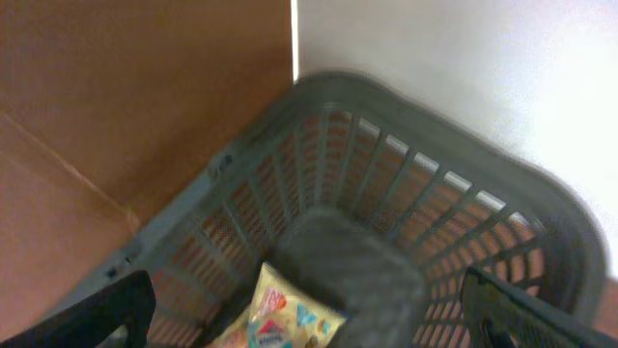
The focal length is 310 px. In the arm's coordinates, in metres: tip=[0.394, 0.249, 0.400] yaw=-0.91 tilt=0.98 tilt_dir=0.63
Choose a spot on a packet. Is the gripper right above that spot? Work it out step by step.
Packet: pixel (293, 322)
Where the gripper would land: (298, 337)
Error right in the picture ~ -0.007 m
Error up in the picture ~ 0.017 m
Picture right, in the arm's axes = (cos(yaw), sin(yaw)) = (cos(-0.91), sin(-0.91)) = (0.614, -0.790)
Picture up, in the arm's axes = (-sin(yaw), cos(yaw)) = (0.790, 0.614)
Move = error right * picture right + error up * picture up = -0.007 * (0.614, -0.790) + 0.017 * (0.790, 0.614) = (0.009, 0.016) m
Target = tip + move = (0.394, 0.249) + (0.009, 0.016) = (0.403, 0.265) m
Distance to move = sqrt(0.009**2 + 0.016**2) = 0.018 m
Lined up (within 0.02 m)? 0.018 < 0.02, so yes
